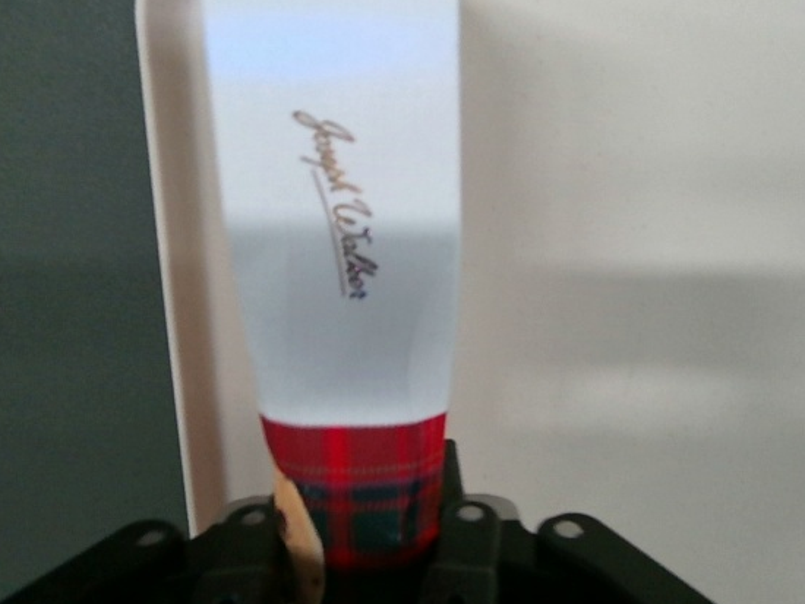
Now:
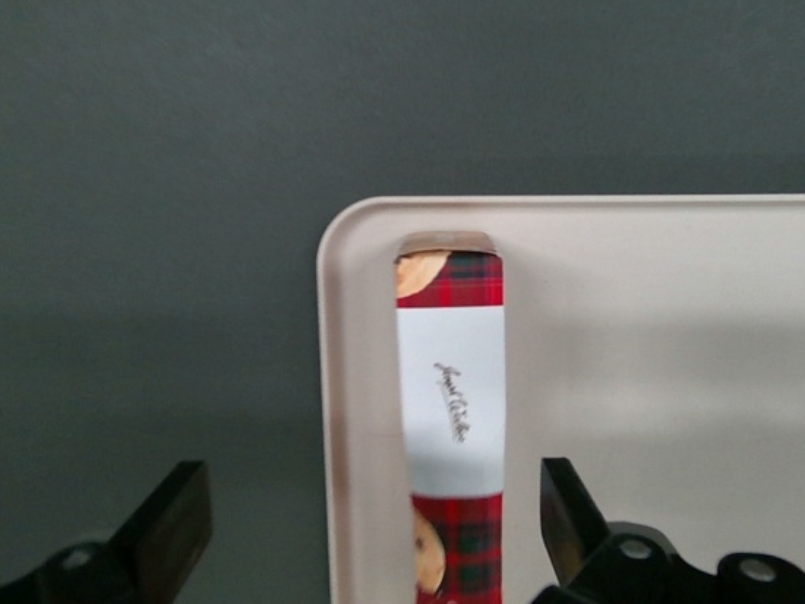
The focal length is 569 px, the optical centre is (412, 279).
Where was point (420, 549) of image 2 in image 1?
[285, 530]
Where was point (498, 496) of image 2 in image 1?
[438, 420]
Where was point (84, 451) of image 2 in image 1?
out of view
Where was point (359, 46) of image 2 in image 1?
out of view
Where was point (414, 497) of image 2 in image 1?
[263, 420]
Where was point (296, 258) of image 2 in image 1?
[108, 31]
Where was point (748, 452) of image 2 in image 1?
out of view
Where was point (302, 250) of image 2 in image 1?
[117, 18]
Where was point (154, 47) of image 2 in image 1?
out of view
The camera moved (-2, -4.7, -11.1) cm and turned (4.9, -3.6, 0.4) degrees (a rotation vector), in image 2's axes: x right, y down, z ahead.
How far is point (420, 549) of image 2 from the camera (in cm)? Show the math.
Same point in image 1: (285, 530)
Lens distortion: small
With the camera's turn undone = (285, 530) rotated by (-4.9, 3.6, -0.4) degrees = (319, 588)
Disparity in x = 319 - 420 = -101 px
Pixels from centre = 319 - 412 = -93 px
Depth = (focal length * move right - pixels from centre * move ahead) / disparity = (569 * (-2) - (-93) * (-11.1)) / (-101) = (-1138 - 1032.3) / (-101) = -2170.3 / (-101) = 21.5 cm
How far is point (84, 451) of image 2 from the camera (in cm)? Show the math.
Same point in image 1: out of view, so can't triangulate
Depth by eye ≈ 31.9 cm
